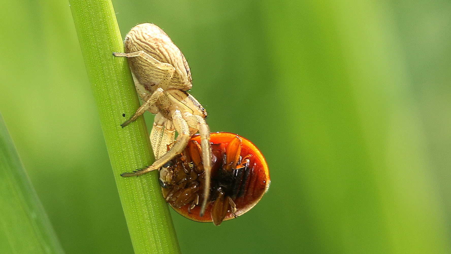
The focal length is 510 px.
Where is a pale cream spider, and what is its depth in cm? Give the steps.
Pixel: (165, 97)
Edge pixels: (142, 24), (202, 213)
Size in the image = sqrt((202 - 142)^2 + (213 - 24)^2) = 198 px
Real size ≈ 1.1 cm
Depth = focal length * real size / size in the image = 510 * 1.1 / 198 = 2.8 cm
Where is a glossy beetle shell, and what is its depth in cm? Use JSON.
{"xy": [225, 178], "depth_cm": 2.8}
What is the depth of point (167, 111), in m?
0.031
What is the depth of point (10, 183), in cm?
1.9
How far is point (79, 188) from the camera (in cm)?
3.5
